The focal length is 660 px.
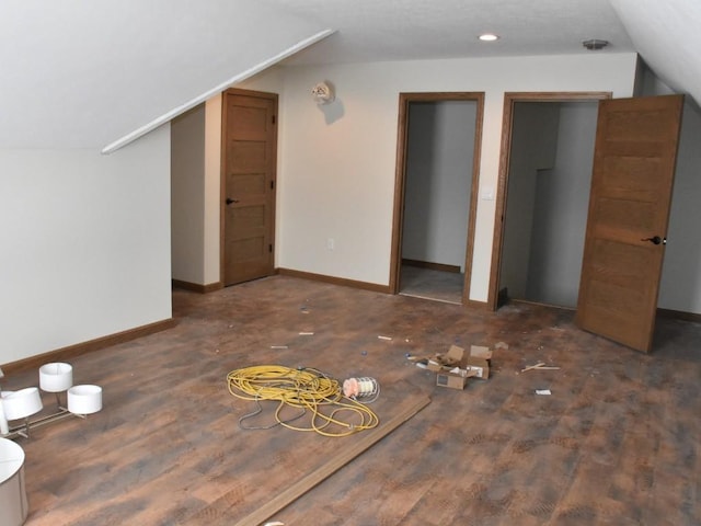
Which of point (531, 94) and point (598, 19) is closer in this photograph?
point (598, 19)

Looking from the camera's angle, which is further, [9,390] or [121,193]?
[121,193]

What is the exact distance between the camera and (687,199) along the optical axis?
6.09 meters

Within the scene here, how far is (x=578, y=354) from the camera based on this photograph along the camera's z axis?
16.6 feet

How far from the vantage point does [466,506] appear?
289cm

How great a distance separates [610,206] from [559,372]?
1.53m

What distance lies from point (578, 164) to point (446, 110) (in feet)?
5.53

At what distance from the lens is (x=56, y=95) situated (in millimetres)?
3668

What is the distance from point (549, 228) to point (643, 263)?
2905 millimetres

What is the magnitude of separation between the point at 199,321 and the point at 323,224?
82.2 inches

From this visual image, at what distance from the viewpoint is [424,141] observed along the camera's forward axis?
820 centimetres

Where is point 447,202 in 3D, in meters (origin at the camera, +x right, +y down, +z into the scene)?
(1.20, -0.75, 8.15)

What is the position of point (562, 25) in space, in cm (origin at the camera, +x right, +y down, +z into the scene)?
(142, -158, 440)

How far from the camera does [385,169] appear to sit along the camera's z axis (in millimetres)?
6625

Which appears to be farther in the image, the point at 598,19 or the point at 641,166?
the point at 641,166

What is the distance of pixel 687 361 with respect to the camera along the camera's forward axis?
198 inches

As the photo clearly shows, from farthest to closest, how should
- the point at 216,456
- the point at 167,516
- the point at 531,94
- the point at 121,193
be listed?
the point at 531,94
the point at 121,193
the point at 216,456
the point at 167,516

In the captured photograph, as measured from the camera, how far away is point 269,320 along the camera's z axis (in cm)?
564

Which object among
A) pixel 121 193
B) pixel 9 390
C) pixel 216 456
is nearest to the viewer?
pixel 216 456

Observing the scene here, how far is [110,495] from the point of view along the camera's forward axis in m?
2.85

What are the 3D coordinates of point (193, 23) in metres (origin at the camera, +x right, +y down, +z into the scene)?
(-0.89, -1.35, 3.72)

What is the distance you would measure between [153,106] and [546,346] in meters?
3.42

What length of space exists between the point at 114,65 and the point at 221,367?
79.4 inches
